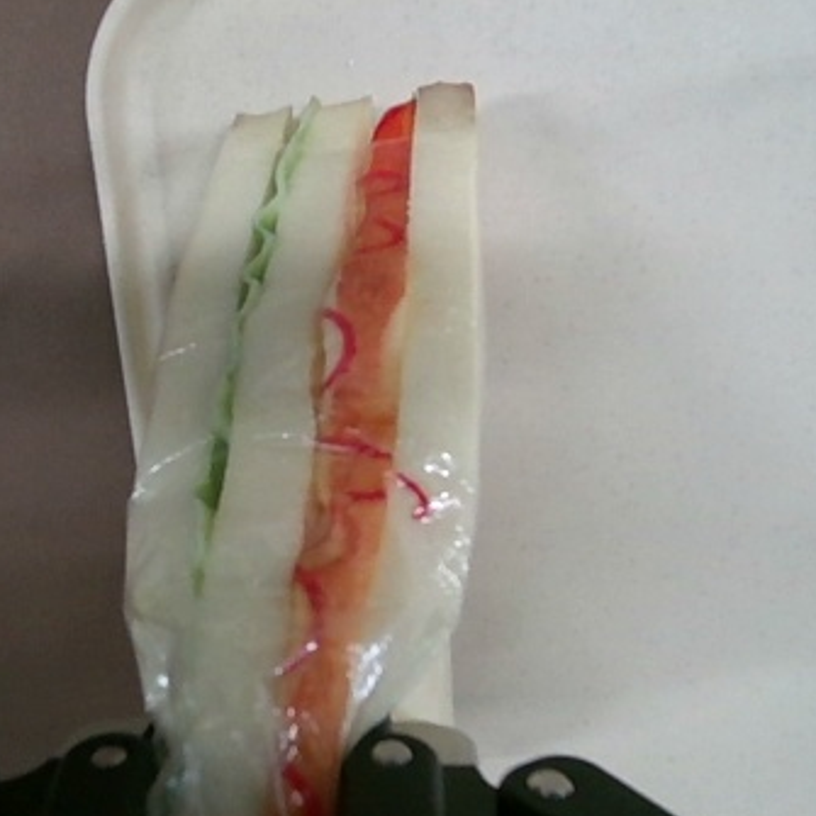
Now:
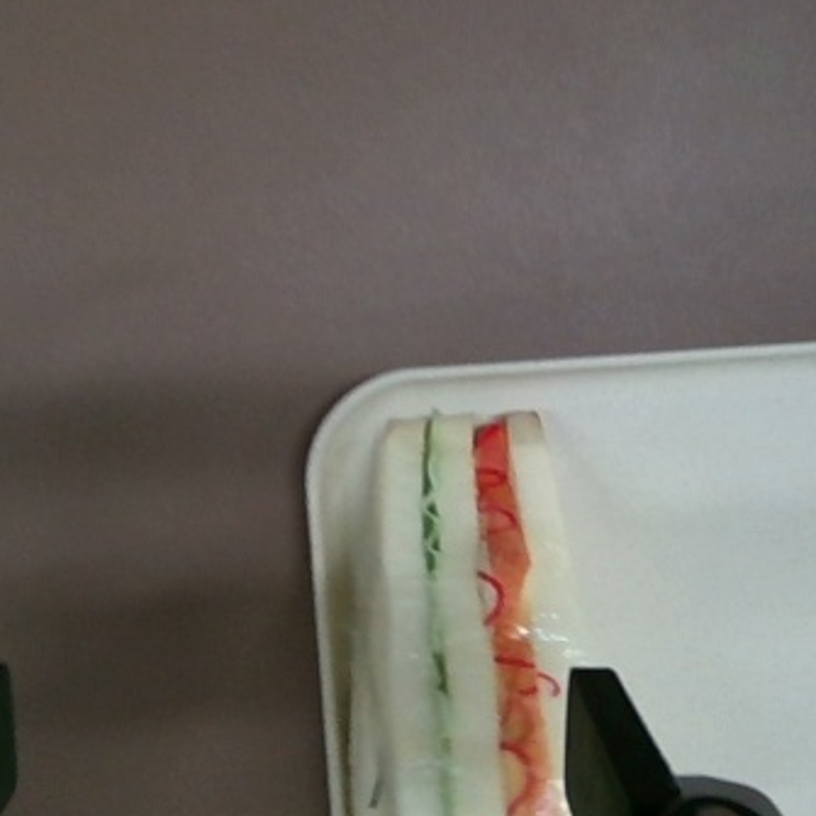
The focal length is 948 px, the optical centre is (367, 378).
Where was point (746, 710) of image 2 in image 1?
[753, 468]
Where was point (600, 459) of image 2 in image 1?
[536, 70]
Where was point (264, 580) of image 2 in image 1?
[44, 259]
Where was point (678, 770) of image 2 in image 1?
[648, 554]
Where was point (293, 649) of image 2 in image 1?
[91, 359]
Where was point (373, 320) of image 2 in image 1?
out of view
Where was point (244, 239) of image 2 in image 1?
out of view
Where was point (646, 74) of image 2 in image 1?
out of view
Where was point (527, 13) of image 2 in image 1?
out of view
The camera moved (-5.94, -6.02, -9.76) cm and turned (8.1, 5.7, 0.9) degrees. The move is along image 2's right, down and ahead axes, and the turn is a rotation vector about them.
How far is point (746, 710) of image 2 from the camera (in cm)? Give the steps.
Same point in image 1: (753, 468)
Lens distortion: small
With the camera's turn undone = (753, 468) rotated by (-8.1, -5.7, -0.9) degrees = (657, 595)
Disparity in y = 595 - 710 = -115 px
Pixels from centre = 595 - 378 = 217 px
Depth = (focal length * move down - pixels from centre * move ahead) / disparity = (948 * (-6.02) - 217 * (-9.76)) / (-115) = (-5706.96 - (-2117.92)) / (-115) = -3589.04 / (-115) = 31.2 cm
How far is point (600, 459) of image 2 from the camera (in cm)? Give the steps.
Same point in image 1: (536, 70)
Lens distortion: small
With the camera's turn undone = (536, 70) rotated by (-8.1, -5.7, -0.9) degrees = (432, 214)
Disparity in y = 214 - 459 = -245 px
Pixels from centre = 214 - 378 = -164 px
Depth = (focal length * move down - pixels from centre * move ahead) / disparity = (948 * (-6.02) - (-164) * (-9.76)) / (-245) = (-5706.96 - 1600.64) / (-245) = -7307.6 / (-245) = 29.8 cm
